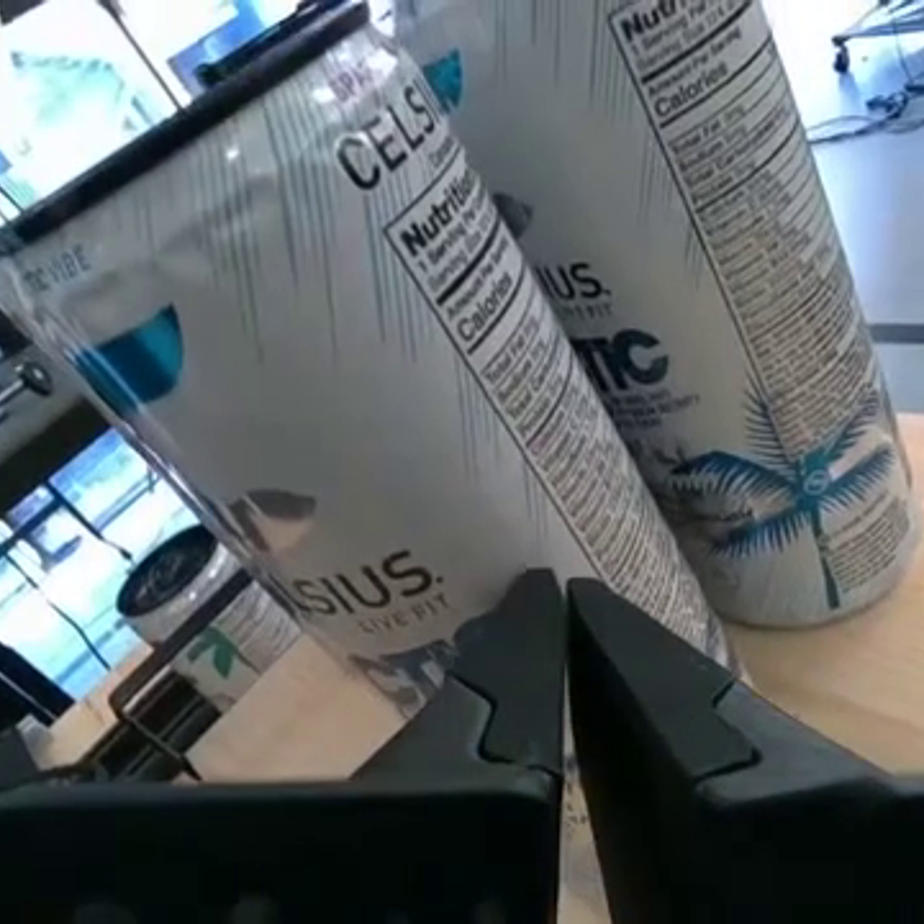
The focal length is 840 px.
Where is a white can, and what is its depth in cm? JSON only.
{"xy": [270, 278], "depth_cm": 8.2}
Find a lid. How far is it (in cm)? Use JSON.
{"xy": [168, 568], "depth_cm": 37.1}
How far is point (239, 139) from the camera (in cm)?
8.0
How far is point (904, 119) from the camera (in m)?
2.680
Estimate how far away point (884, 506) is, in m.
0.176
